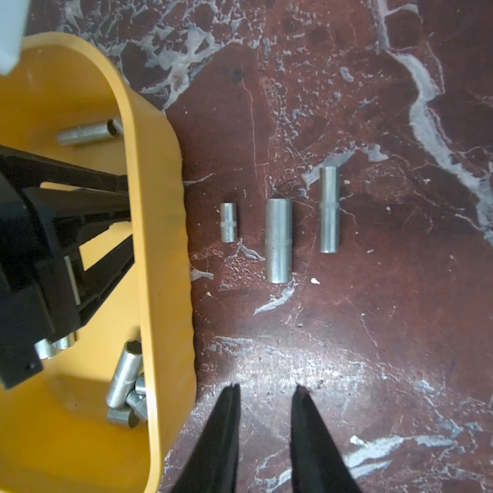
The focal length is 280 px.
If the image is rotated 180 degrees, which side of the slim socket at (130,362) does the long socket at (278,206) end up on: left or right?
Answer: left
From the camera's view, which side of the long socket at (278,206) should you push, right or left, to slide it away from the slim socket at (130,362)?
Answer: left
